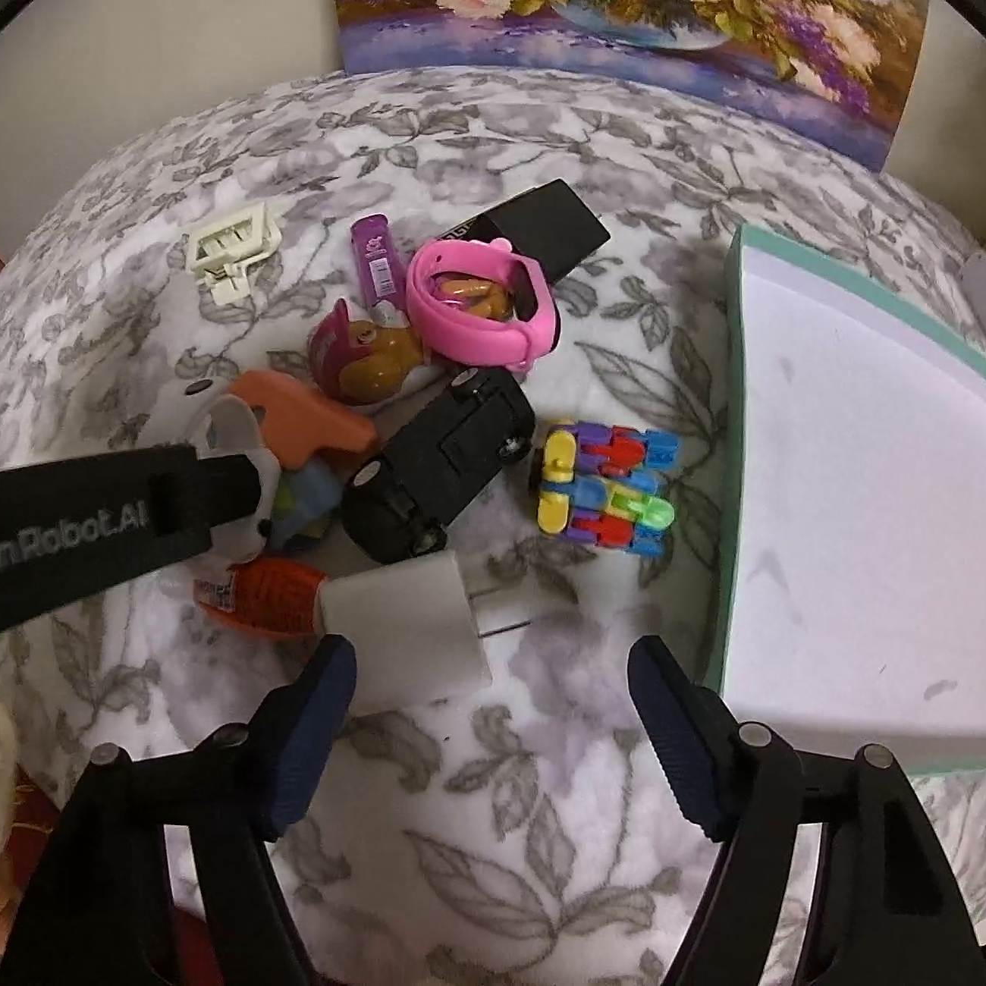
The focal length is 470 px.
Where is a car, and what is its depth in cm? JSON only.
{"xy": [403, 497], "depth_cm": 13.9}
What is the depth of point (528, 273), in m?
0.147
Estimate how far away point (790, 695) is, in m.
0.135
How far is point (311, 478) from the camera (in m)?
0.150
